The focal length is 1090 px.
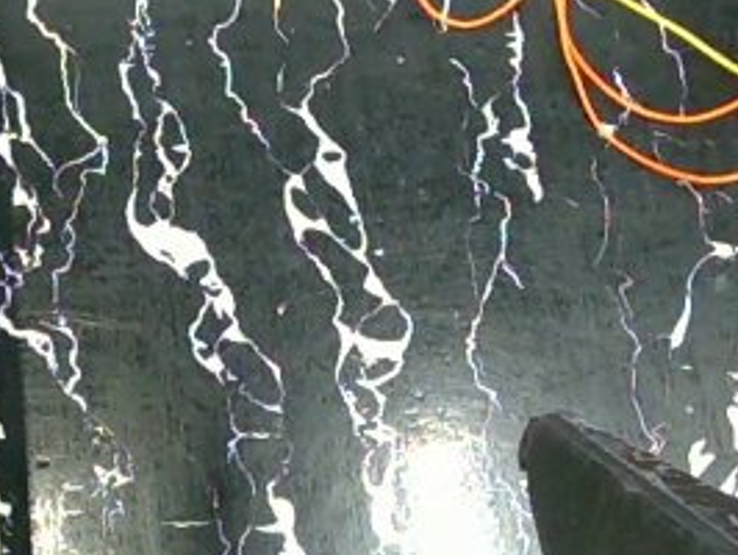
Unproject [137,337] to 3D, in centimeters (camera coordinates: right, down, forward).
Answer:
(-7.9, 2.0, 36.2)

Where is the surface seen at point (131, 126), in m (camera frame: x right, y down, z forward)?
(-0.084, -0.053, 0.375)

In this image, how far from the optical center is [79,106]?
37.4cm

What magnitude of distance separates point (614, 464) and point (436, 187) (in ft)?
0.86

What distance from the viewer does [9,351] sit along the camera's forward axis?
1.166 feet

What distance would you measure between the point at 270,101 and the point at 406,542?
15.9 cm

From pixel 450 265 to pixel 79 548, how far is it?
0.517ft

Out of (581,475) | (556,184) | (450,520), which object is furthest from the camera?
(556,184)

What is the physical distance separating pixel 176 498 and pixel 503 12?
0.21 metres

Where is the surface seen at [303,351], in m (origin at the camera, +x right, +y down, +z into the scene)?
(-0.023, 0.025, 0.368)

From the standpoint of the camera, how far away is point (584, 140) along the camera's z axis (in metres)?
0.39

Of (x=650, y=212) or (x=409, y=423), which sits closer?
(x=409, y=423)

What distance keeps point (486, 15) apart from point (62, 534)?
235mm

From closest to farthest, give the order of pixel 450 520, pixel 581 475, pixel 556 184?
pixel 581 475 → pixel 450 520 → pixel 556 184

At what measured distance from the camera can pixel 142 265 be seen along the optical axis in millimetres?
366

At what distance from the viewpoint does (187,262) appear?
0.37 m

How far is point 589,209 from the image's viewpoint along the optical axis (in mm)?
389

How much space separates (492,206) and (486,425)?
0.249ft

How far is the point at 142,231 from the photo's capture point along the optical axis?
369 mm

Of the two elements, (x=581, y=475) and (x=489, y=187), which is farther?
(x=489, y=187)

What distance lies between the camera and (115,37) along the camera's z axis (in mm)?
381

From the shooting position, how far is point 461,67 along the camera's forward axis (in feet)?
1.29
